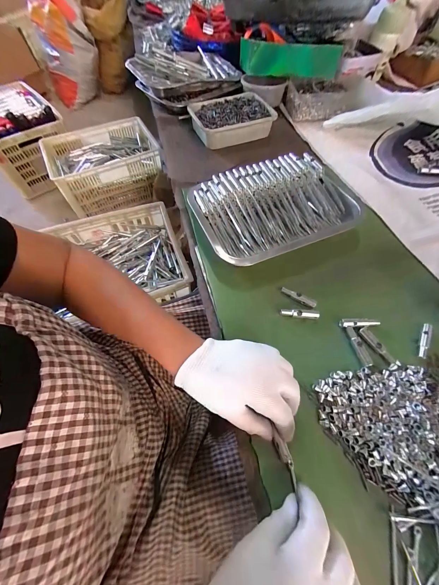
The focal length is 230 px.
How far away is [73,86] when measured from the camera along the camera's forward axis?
1.524 meters

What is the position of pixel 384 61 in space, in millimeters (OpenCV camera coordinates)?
(423, -593, 602)

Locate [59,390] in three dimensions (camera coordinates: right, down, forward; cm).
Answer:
(-11.4, 7.0, 16.8)

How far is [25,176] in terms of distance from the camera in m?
1.107

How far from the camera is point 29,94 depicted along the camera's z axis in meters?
1.107

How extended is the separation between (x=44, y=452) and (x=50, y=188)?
1.390m

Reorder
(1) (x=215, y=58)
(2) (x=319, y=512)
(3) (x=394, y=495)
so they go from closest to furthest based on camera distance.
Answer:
(2) (x=319, y=512) → (3) (x=394, y=495) → (1) (x=215, y=58)

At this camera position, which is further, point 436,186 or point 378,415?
point 436,186

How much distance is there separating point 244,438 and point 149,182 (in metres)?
1.167

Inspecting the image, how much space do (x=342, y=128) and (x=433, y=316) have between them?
1.485ft

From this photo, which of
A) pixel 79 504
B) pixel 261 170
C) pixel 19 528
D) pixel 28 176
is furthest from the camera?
pixel 28 176

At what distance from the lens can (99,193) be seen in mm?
1047

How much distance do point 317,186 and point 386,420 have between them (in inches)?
14.37

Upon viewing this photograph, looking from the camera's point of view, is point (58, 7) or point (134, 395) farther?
point (58, 7)

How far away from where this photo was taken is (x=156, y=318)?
1.011 feet

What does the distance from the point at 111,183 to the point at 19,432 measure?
43.72 inches

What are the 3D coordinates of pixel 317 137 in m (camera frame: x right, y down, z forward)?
(0.225, -0.357, 0.541)

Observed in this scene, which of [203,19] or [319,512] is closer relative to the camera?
[319,512]

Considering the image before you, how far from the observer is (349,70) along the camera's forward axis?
1.903 ft

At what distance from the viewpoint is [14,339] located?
0.172 meters

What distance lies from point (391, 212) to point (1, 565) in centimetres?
59.1

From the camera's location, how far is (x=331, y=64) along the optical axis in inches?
25.31

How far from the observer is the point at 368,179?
466mm
